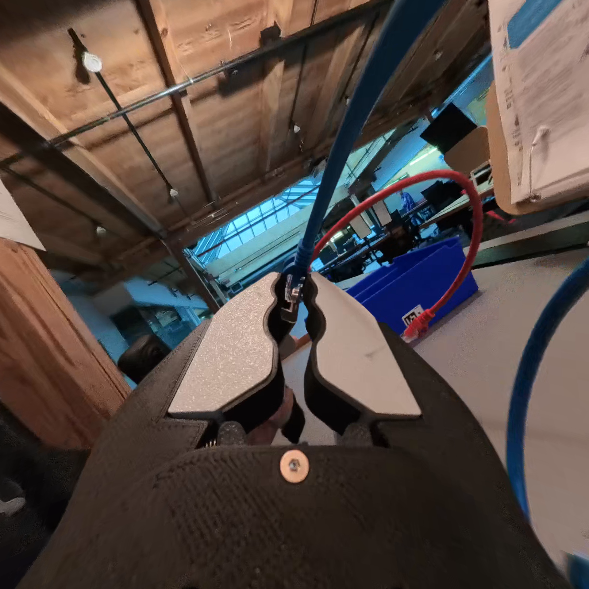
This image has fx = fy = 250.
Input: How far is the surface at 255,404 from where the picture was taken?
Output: 0.069m
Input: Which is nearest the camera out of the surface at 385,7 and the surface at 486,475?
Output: The surface at 486,475
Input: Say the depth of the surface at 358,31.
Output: 3.206m
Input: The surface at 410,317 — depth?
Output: 0.411m
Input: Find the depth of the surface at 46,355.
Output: 0.637m
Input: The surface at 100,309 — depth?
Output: 4.927m
